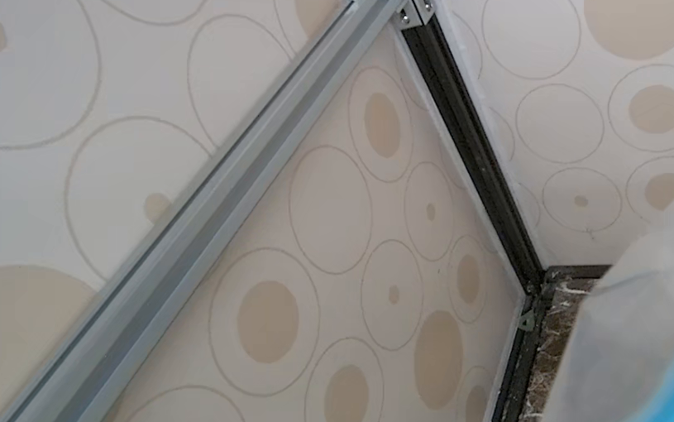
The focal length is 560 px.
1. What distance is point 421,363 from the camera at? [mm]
around 588mm
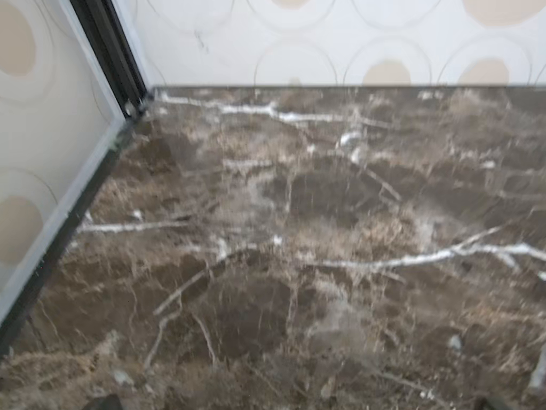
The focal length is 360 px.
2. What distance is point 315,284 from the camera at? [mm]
around 252mm
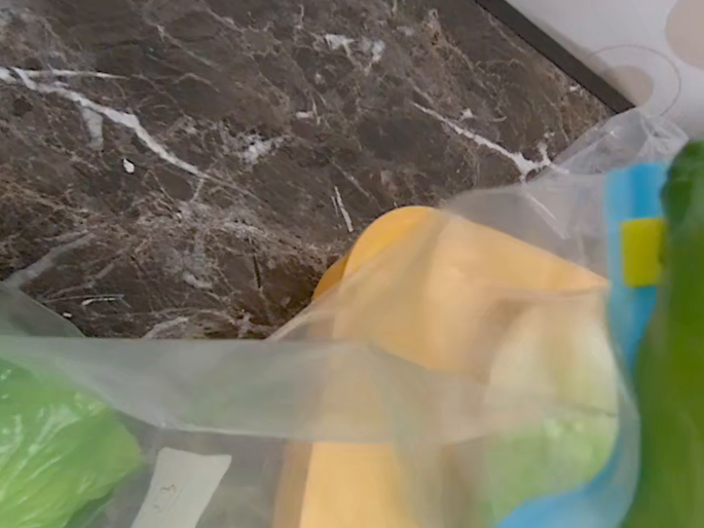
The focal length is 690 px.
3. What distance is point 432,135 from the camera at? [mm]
around 459mm
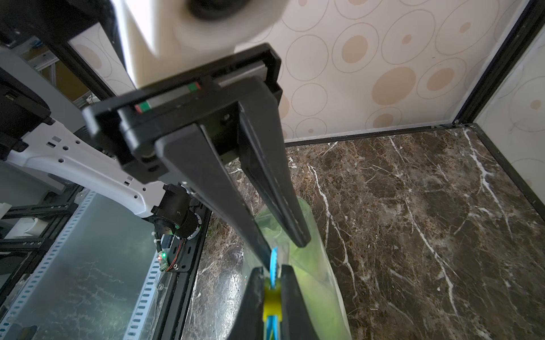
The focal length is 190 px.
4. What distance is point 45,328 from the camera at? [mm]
around 438mm
